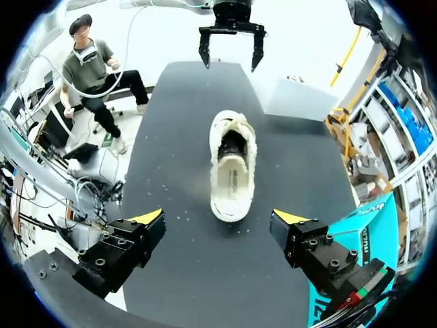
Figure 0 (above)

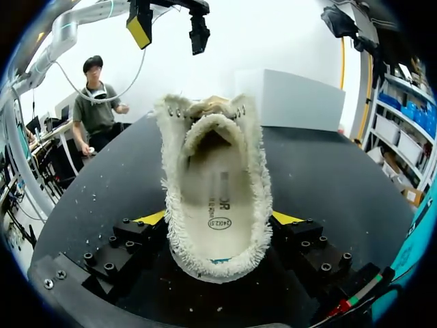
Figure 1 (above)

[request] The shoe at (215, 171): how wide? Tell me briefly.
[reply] Edge to edge, the shoe at (215, 171) spans 7.2cm.
